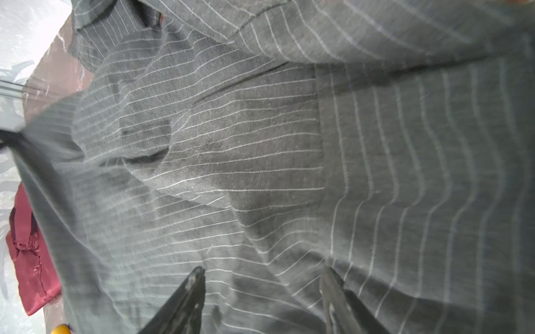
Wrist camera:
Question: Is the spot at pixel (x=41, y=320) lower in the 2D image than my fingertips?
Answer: yes

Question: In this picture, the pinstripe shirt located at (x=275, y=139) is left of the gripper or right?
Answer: right

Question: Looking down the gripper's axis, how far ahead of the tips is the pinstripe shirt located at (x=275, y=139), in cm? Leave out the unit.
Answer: 9.1

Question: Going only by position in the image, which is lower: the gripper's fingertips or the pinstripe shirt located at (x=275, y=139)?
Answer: the gripper's fingertips

